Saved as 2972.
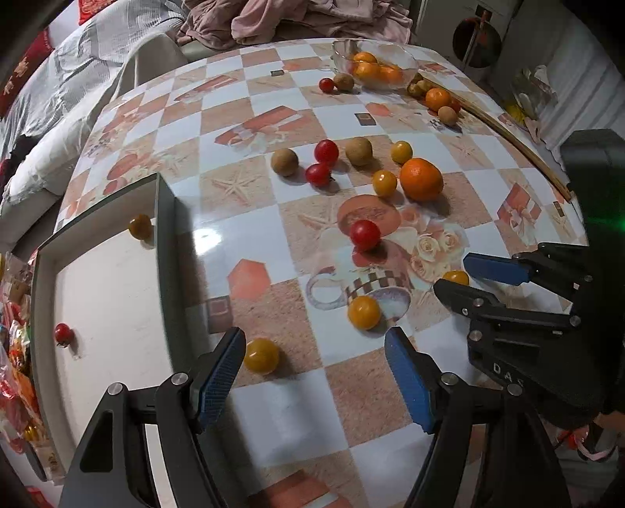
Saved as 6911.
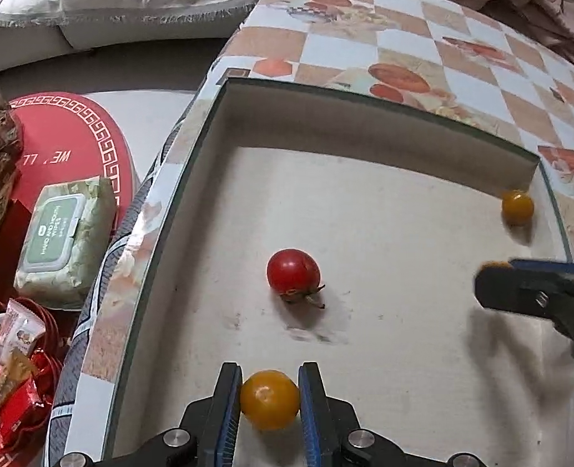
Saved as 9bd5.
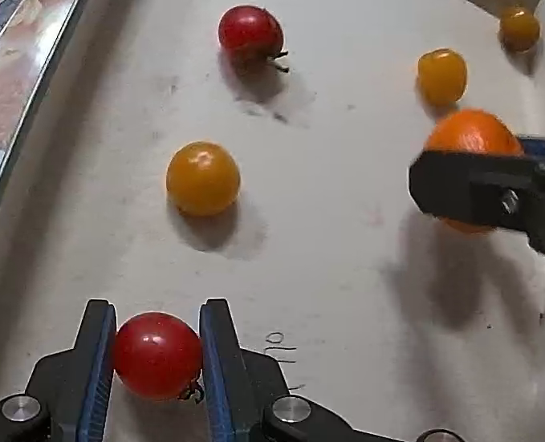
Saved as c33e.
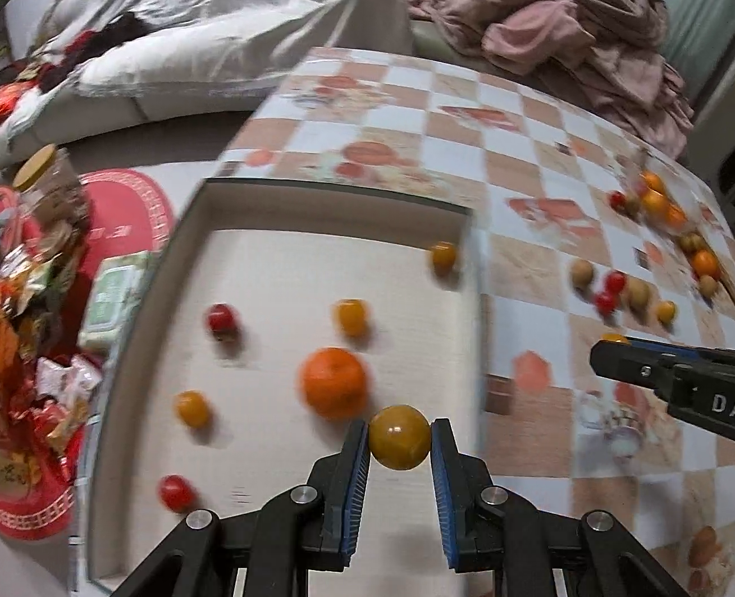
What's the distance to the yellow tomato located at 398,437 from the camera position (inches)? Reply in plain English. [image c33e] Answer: 4.1 inches.
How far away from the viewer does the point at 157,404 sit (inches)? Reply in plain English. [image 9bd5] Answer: Estimated at 5.2 inches.
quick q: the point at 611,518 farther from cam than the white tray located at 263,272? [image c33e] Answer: No.
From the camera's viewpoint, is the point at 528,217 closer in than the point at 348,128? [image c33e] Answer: Yes.
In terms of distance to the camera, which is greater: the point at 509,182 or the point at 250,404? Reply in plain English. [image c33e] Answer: The farther one is the point at 509,182.
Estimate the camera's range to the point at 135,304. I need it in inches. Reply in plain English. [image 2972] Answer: It's 6.0 inches away.
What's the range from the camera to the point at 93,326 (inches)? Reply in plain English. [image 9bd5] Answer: About 3.9 inches.
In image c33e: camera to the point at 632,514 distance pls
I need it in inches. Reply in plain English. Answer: Its depth is about 6.2 inches.
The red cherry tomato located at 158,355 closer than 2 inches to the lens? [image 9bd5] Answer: No.
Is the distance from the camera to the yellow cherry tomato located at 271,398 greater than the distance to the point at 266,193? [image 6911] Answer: No.
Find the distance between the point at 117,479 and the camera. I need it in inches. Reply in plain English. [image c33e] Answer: That's 5.9 inches.
